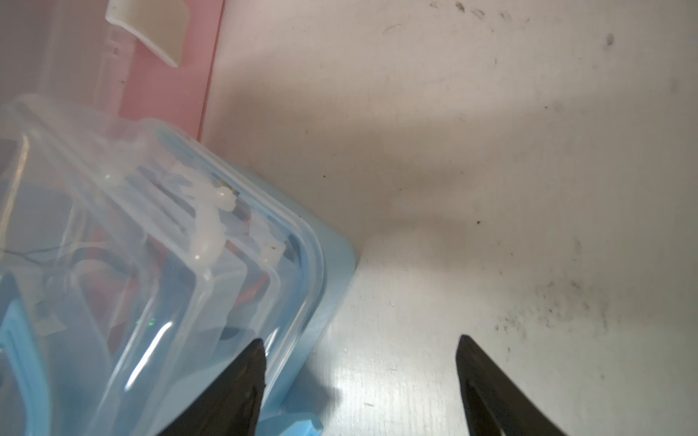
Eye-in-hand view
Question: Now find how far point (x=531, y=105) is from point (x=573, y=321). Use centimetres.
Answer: Best guess: 12.3 centimetres.

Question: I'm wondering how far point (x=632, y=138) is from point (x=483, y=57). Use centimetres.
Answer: Looks like 9.6 centimetres.

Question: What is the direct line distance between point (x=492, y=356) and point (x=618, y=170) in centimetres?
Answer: 12.3 centimetres or so.

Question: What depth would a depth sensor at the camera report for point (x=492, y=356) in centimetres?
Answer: 14.7 centimetres, roughly.

